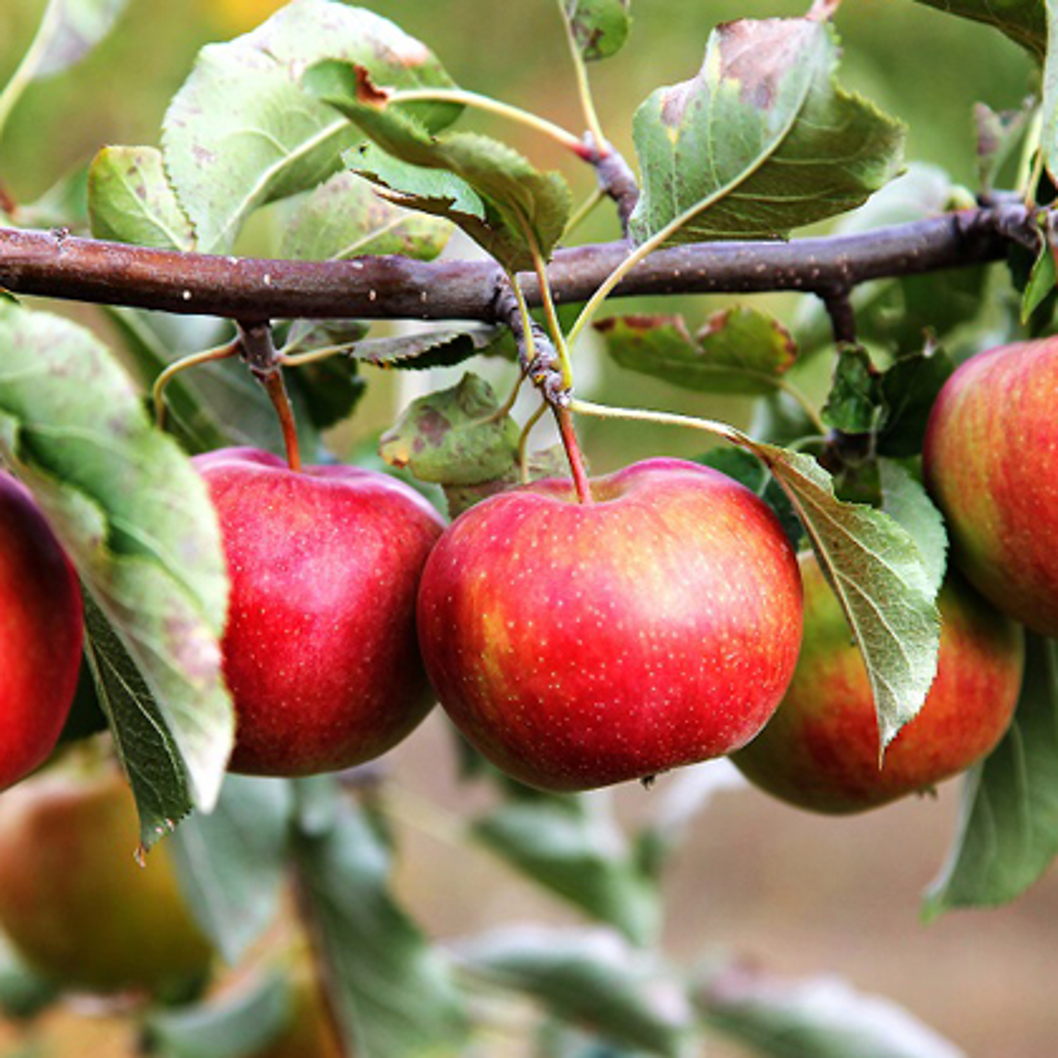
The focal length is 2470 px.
Less than 20 cm from the camera: is that where the green leaf at [112, 532] is?
A) No B) Yes

A

the depth at the apple cluster at [502, 618]?
A) 48 cm B) 299 cm C) 88 cm D) 163 cm

A

What depth would a depth sensor at the camera report for pixel [802, 152]?
A) 74 cm B) 47 cm

B

Which is the more faraway one, pixel [827, 754] or pixel [525, 618]?
A) pixel [827, 754] B) pixel [525, 618]

A

How far away from the viewer does pixel [233, 154] sit?
A) 26 cm B) 12 cm C) 6 cm D) 53 cm

D

Please determine how far apart the apple cluster at [502, 618] and the green leaf at [112, 532] are.
A) 6 cm B) 9 cm

B

